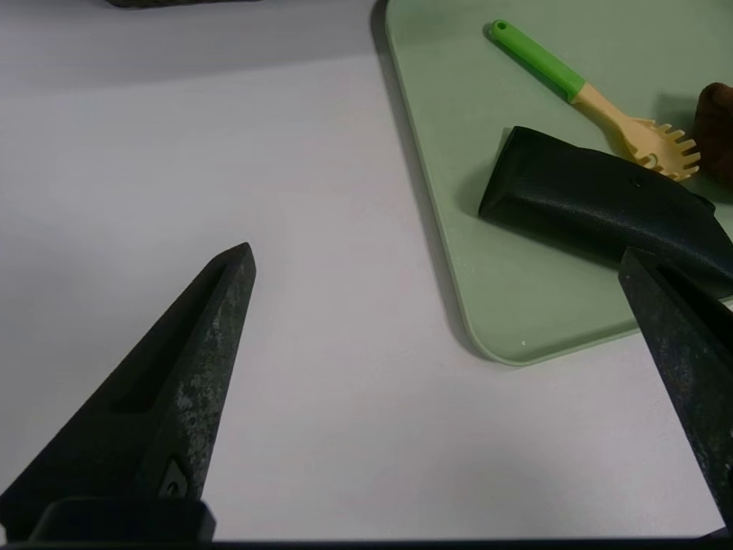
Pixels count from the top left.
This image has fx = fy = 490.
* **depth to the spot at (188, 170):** 299 mm
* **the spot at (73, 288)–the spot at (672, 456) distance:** 383 mm
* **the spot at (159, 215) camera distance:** 293 mm
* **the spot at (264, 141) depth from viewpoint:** 310 mm
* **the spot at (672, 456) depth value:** 313 mm
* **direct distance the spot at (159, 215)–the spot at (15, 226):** 74 mm
